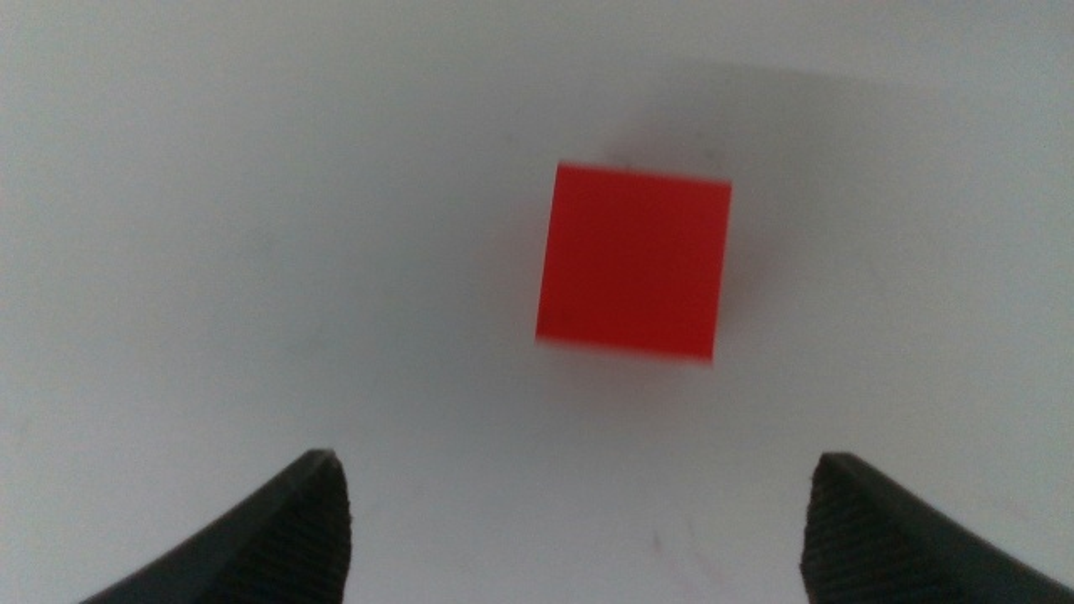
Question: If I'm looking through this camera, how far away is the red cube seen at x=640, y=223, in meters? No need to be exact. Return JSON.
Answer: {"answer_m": 0.21}

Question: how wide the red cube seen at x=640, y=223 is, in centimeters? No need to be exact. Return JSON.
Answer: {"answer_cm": 5}

